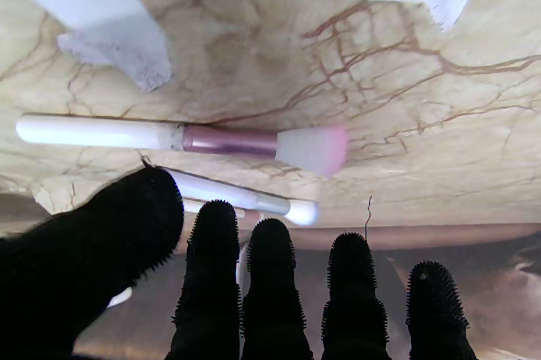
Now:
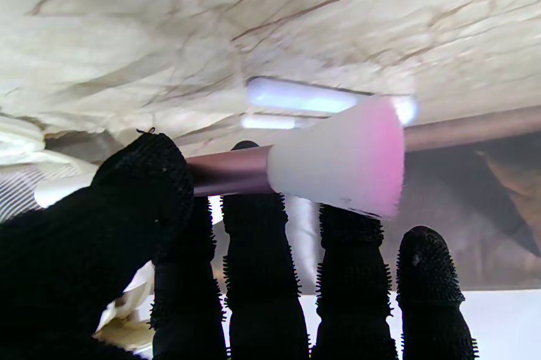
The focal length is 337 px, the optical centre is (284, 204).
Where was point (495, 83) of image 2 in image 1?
[383, 202]
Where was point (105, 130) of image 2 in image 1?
[27, 190]
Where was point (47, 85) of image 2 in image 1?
out of view
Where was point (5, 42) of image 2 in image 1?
out of view
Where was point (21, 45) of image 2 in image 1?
out of view
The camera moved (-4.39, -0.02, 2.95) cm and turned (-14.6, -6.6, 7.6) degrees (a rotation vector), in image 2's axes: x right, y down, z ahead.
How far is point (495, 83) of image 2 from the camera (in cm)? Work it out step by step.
In image 1: (383, 202)
Lens distortion: small
Without the rotation = (383, 202) rotated by (14.6, 6.6, -7.6) degrees = (425, 95)
Disparity in x = 425 - 495 = -70 px
Pixels from centre = 425 - 284 = 141 px
Depth = (focal length * move right - pixels from centre * move ahead) / disparity = (337 * (-4.39) - 141 * 2.95) / (-70) = (-1479.43 - 415.95) / (-70) = -1895.38 / (-70) = 27.1 cm
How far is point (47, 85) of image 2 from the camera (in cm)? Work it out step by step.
In image 1: out of view, so can't triangulate
Depth by eye: about 14.7 cm
